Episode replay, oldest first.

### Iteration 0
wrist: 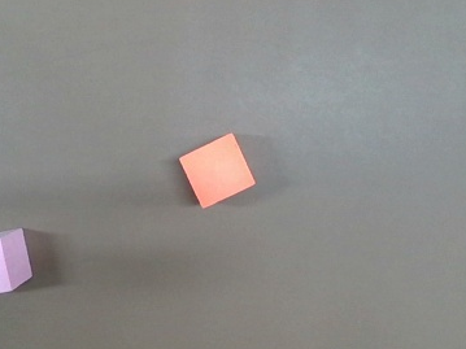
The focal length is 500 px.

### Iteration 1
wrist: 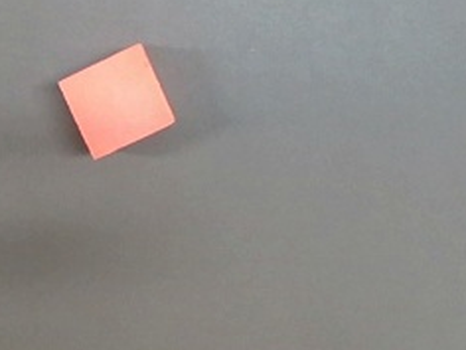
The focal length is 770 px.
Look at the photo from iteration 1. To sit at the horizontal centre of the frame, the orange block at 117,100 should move right.
